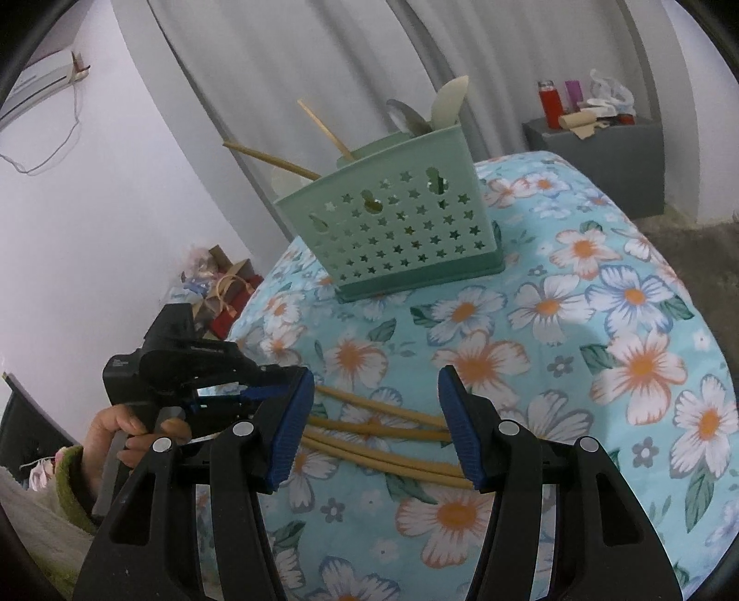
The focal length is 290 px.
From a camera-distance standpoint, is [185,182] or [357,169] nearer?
[357,169]

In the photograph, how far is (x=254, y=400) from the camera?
23.3 centimetres

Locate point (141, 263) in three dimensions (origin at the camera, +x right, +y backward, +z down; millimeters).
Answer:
(-1273, -1198, -240)

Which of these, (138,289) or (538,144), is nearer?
(538,144)

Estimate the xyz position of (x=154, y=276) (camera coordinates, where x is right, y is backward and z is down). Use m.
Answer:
(-1.241, -1.291, -0.177)

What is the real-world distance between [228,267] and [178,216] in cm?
40.3

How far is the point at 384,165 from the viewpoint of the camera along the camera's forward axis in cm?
20.0

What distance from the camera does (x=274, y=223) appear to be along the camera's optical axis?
146.2 cm

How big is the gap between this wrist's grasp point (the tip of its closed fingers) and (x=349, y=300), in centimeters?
20.2

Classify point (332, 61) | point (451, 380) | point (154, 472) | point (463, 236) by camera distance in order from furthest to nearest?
point (332, 61), point (463, 236), point (451, 380), point (154, 472)

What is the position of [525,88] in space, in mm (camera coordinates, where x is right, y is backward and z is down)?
(578, -738, -830)

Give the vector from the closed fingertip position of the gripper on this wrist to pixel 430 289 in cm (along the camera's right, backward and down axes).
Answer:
(5.5, -14.7, -5.4)

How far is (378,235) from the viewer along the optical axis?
0.263m

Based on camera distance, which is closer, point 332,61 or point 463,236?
point 463,236

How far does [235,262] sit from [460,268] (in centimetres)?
138.8

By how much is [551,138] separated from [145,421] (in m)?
1.148

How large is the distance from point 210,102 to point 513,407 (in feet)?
5.497

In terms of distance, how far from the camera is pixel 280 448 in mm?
75

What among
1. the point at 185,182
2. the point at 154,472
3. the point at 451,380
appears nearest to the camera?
the point at 154,472

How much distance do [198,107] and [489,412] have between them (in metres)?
1.569

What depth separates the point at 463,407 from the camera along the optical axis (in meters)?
0.089

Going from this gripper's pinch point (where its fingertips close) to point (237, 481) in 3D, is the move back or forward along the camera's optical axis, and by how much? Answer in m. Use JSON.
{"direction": "back", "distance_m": 0.074}

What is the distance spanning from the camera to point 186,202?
1.157 metres

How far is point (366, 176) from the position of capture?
21.2 cm

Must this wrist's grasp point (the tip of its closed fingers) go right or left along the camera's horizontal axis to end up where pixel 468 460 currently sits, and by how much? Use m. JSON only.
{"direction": "right", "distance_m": 0.028}

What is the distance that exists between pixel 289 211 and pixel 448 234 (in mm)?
152

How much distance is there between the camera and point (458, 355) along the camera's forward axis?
0.705 feet
